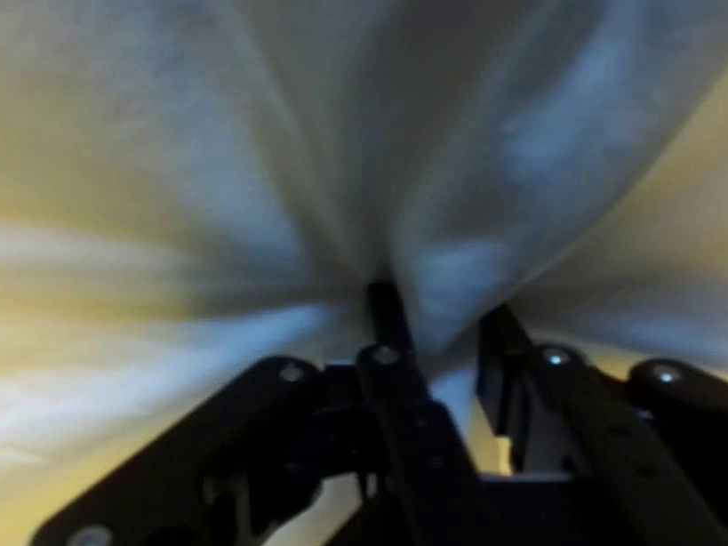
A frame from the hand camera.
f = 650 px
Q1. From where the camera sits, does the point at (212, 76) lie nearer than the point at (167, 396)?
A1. yes

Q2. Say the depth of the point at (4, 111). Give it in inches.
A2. 5.3 inches

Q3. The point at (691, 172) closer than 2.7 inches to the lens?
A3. no

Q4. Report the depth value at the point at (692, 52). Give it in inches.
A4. 5.3 inches

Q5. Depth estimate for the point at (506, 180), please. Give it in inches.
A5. 5.5 inches

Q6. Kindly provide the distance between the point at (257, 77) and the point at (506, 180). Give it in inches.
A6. 2.3 inches

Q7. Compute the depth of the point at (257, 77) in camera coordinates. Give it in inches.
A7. 5.4 inches

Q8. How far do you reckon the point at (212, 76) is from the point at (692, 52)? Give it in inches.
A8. 3.8 inches

